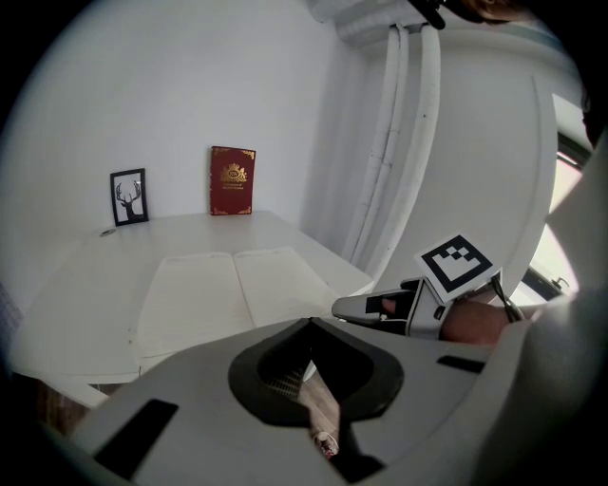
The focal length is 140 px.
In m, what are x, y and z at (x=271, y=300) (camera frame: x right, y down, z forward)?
(-0.054, 0.089, 0.213)

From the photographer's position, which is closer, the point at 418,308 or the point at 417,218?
the point at 418,308

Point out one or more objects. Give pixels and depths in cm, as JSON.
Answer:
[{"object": "notebook", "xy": [228, 298], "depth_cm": 19.7}, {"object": "red book", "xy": [232, 180], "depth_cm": 50.8}]

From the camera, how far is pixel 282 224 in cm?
55.1

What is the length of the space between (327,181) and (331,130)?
1.003ft

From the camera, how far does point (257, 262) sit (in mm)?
298

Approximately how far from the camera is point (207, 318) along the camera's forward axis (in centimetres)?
15.8

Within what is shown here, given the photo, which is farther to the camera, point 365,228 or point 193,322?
point 365,228

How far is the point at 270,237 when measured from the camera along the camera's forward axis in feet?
1.389

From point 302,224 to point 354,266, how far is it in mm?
396

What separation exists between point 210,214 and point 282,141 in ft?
1.524

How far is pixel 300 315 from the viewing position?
19.9 centimetres

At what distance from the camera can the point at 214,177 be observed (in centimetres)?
46.3

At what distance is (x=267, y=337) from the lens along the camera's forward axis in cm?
7.6

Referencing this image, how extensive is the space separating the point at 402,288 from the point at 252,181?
2.030 ft

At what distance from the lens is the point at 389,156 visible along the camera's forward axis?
1.643 ft

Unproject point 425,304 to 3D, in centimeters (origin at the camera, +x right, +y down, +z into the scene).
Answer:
(10.6, 5.3, 9.9)

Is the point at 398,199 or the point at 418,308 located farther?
the point at 398,199
